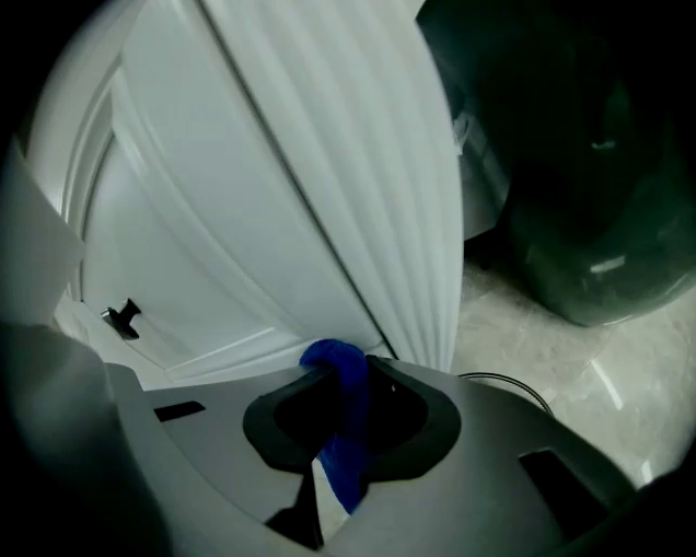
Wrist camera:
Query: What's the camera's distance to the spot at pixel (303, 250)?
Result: about 6.2 centimetres
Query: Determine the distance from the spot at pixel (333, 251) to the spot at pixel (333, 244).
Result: about 0.3 centimetres
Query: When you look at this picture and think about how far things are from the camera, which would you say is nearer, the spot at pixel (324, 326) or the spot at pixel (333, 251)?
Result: the spot at pixel (333, 251)
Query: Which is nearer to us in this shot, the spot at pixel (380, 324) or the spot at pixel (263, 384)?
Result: the spot at pixel (263, 384)
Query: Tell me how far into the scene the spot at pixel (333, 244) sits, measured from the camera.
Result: about 6.4 centimetres
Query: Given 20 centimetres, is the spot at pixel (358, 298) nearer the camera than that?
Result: yes
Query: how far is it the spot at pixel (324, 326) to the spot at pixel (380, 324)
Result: about 3.3 centimetres
